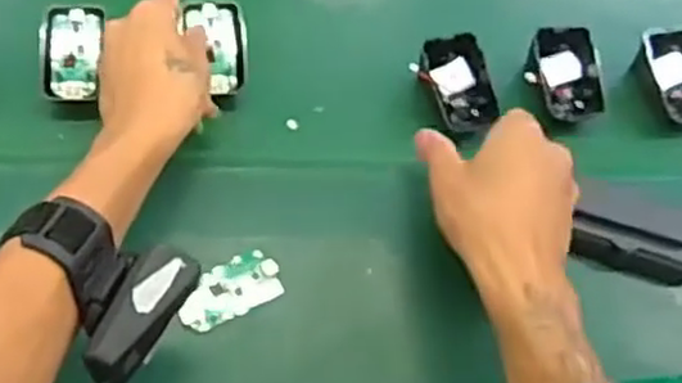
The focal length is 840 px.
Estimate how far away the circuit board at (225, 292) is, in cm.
50.7
